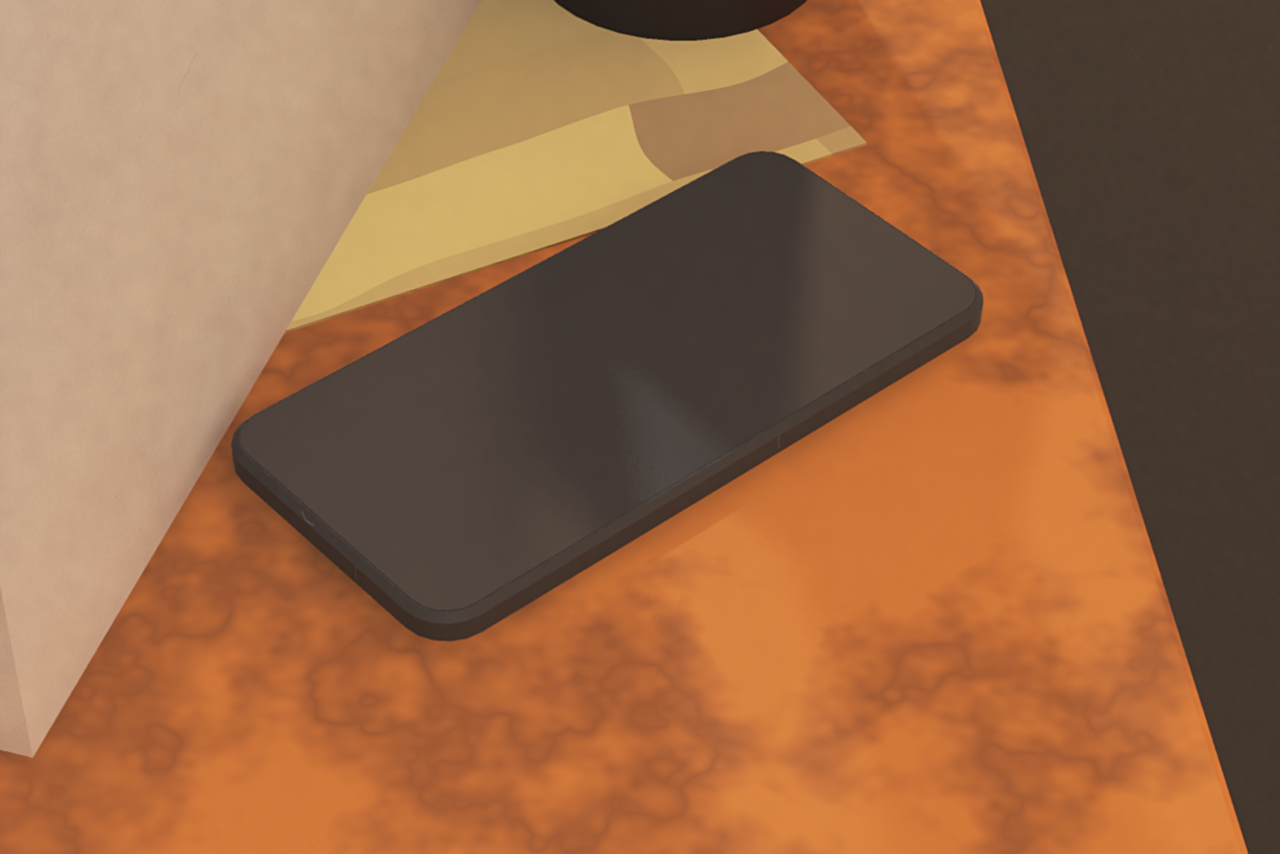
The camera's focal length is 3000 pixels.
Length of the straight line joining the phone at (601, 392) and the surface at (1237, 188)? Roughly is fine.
~60 inches
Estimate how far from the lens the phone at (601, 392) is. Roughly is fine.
~25 inches
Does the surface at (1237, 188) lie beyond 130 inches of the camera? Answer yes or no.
no
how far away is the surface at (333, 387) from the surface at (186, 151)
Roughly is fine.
~3 inches
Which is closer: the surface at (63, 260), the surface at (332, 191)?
the surface at (63, 260)
